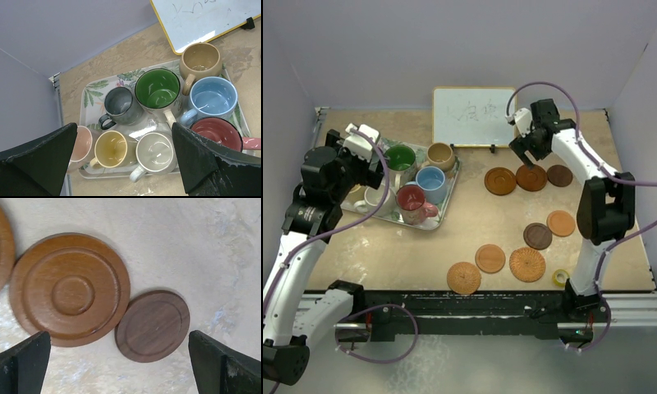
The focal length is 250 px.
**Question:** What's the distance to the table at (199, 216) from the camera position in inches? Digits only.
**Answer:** 10.0

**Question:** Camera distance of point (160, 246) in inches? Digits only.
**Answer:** 9.9

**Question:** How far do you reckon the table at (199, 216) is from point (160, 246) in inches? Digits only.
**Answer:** 1.9

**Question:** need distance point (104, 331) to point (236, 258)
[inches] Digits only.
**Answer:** 6.7

